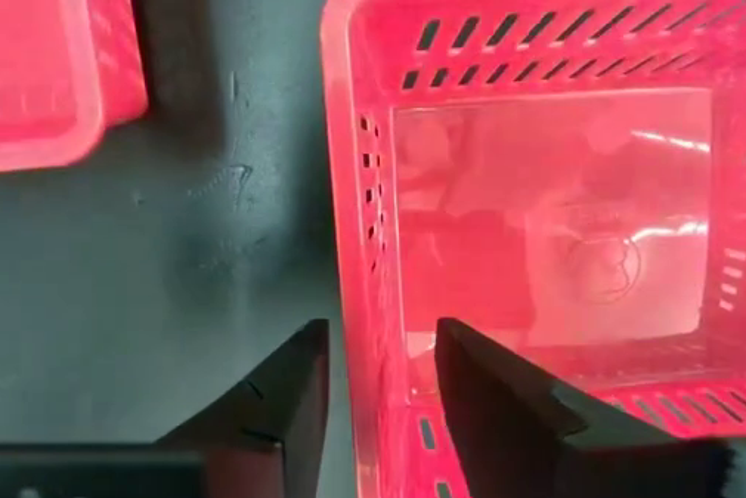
<question>how much further forward from the jaw tips to the red basket located at (12, 76)
Give it in centimeters.</question>
<answer>~4.0 centimetres.</answer>
<question>In the tool frame, what's the up-or-down component of the offset to the red basket located at (12, 76) from the tool axis, in centimeters?</question>
<answer>Up 5.8 centimetres.</answer>
<question>How far to the side of the end effector does the red basket located at (12, 76) lie, in centimeters?</question>
<answer>Left 10.1 centimetres.</answer>
